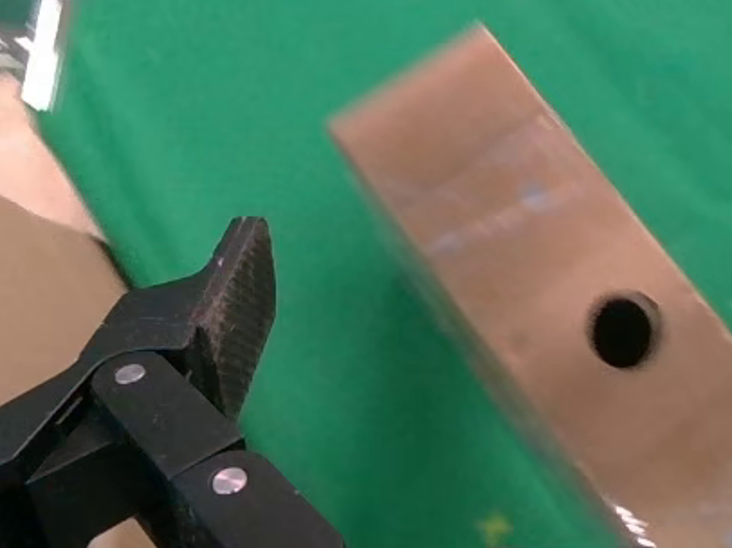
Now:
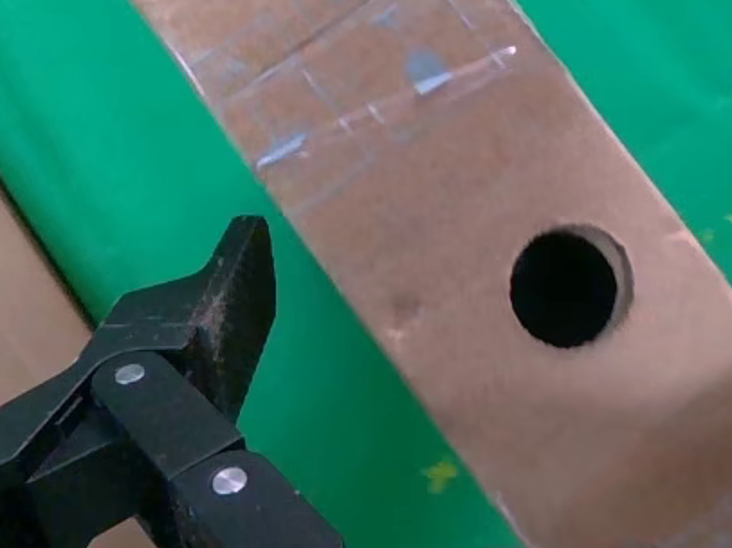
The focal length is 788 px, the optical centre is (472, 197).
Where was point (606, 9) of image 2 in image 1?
[628, 135]
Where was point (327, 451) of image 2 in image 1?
[396, 513]
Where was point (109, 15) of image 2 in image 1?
[220, 142]
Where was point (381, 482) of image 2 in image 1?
[442, 541]
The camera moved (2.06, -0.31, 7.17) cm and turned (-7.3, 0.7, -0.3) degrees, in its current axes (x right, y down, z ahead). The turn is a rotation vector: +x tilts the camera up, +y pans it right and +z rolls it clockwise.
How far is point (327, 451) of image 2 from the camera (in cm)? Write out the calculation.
Same point in image 1: (396, 513)
Lens distortion: small
Corrected for the turn = (396, 513) rotated by (7.3, -0.7, 0.3) degrees = (388, 401)
Shift in x = 388 - 327 = 61 px
Pixels from centre = 388 - 472 = -84 px
Depth = (focal length * move right - pixels from centre * move ahead) / shift = (788 * 2.06 - (-84) * 7.17) / 61 = (1623.28 - (-602.28)) / 61 = 2225.56 / 61 = 36.5 cm
